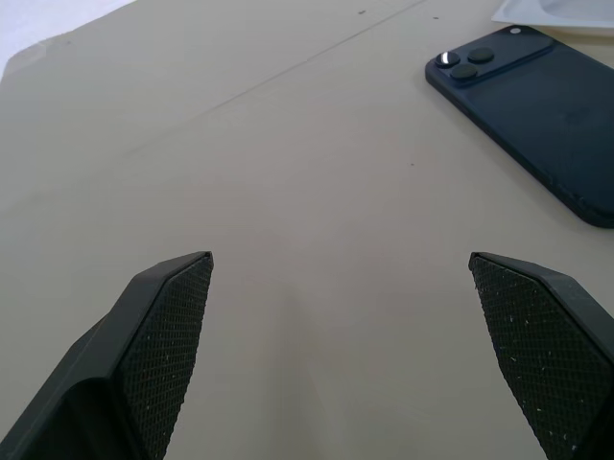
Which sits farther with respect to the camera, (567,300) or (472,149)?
(472,149)

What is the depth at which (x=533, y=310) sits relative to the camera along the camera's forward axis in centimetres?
7.4

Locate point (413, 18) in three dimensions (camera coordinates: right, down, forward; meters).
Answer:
(0.084, -0.170, 0.297)

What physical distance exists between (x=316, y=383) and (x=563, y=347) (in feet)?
0.26

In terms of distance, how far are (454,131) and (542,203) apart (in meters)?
0.07

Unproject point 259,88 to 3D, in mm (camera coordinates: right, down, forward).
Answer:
(-37, -112, 294)

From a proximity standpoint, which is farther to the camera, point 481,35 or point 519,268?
point 481,35

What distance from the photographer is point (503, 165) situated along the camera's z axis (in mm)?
186

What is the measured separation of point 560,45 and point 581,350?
0.24 metres

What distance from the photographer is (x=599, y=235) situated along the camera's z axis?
152mm

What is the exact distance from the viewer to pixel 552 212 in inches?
6.43

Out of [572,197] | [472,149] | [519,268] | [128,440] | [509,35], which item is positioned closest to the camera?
[128,440]

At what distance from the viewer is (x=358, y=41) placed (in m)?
0.30

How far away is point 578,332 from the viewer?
62 mm

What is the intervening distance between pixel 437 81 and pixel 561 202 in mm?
112

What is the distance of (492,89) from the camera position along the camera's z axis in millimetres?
218

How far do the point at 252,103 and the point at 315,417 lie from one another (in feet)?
0.76

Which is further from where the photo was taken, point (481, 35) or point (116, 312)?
point (481, 35)

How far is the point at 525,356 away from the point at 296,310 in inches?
3.37

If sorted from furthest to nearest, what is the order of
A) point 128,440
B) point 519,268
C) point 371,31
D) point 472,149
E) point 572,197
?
point 371,31
point 472,149
point 572,197
point 519,268
point 128,440

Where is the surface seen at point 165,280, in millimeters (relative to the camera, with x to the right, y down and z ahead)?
(-28, 10, 75)

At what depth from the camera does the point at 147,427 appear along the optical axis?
2.46 inches

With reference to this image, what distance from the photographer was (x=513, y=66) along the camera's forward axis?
226 millimetres
